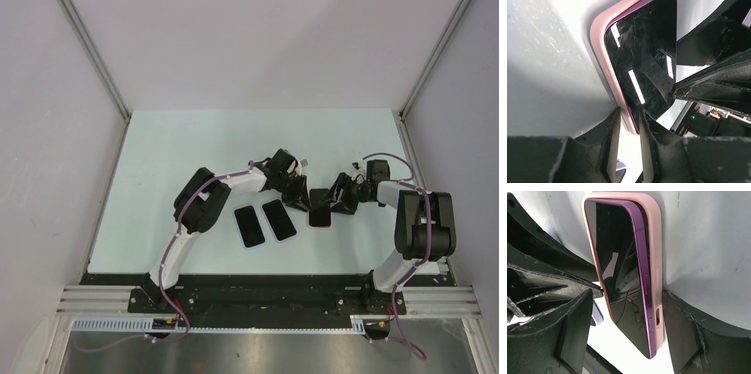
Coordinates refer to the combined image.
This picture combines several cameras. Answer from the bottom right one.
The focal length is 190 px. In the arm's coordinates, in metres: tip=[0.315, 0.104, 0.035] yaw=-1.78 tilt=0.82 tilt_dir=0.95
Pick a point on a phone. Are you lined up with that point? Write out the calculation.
Phone: at (617, 275)
Spot straight below the gripper: (627, 292)
Offset right in the image ≈ -0.012 m
Offset up in the image ≈ 0.010 m
Image right, in the arm's axes = (cos(yaw), sin(yaw)) = (cos(-1.78), sin(-1.78)) = (-0.208, -0.978)
Image up, in the arm's axes = (-sin(yaw), cos(yaw)) = (0.978, -0.208)
Move = offset right · image right + offset up · image up = -0.012 · (-0.208, -0.978) + 0.010 · (0.978, -0.208) = (0.012, 0.010) m
New position = tip + move = (0.315, 0.104) + (0.012, 0.010) = (0.327, 0.114) m
Distance to move = √(0.012² + 0.010²) = 0.016 m
Lined up (within 0.02 m)? 0.016 < 0.02, so yes
